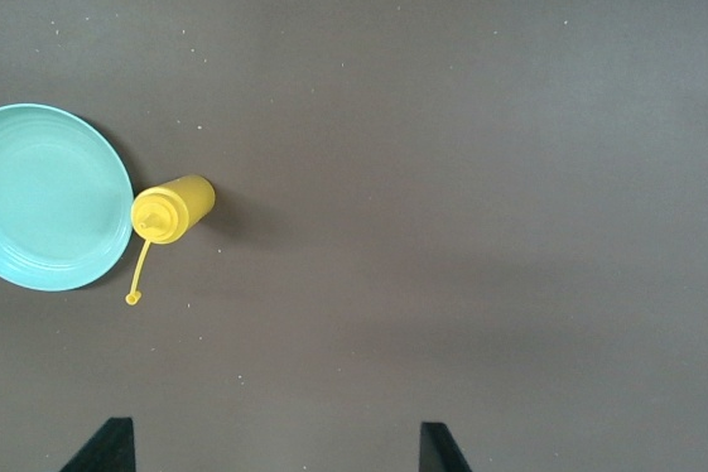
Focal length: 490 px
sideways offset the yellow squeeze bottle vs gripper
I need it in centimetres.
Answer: In the left-right direction, the yellow squeeze bottle is displaced from the claw by 10.2 centimeters to the left.
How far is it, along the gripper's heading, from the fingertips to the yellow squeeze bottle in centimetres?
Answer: Moving straight along its axis, the tool tip reaches the level of the yellow squeeze bottle after 23.5 centimeters.
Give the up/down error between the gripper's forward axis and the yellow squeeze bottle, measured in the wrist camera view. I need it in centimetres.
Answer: To line the gripper up with the yellow squeeze bottle in its own frame, it must move 6.9 centimeters up.
